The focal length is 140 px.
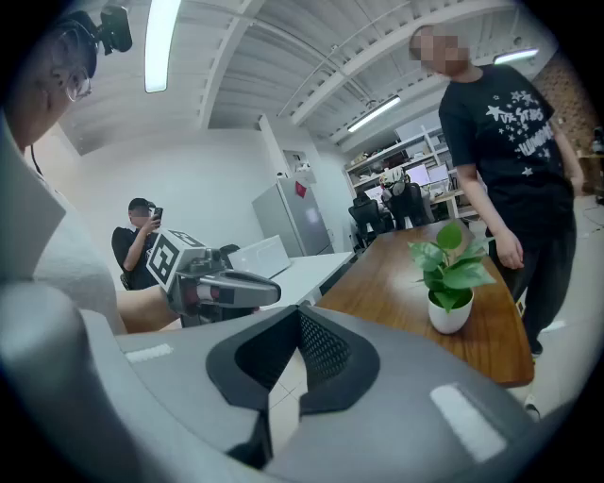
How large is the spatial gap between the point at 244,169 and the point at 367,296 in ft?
6.38

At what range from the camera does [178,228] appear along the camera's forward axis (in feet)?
3.87

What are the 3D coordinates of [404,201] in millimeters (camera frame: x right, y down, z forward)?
(1190, -423, 1408)

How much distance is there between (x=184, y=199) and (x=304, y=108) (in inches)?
88.17

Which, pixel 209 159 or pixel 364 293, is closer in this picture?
pixel 364 293

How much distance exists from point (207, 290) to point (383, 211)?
2787mm

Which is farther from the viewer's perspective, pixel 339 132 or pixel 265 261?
pixel 339 132

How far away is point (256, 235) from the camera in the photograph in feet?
5.50

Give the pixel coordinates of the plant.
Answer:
[452, 283]

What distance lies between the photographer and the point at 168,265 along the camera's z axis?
0.408 feet

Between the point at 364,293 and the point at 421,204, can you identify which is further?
the point at 421,204

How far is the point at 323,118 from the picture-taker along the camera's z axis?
2.39 m

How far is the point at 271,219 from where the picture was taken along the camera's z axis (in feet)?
4.99

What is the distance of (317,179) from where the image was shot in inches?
89.14

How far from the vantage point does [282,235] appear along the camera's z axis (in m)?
1.48

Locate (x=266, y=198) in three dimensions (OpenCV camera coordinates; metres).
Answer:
(-0.361, -0.422, 1.471)

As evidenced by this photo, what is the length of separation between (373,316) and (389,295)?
10.1 cm

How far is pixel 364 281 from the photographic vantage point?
53.5 cm
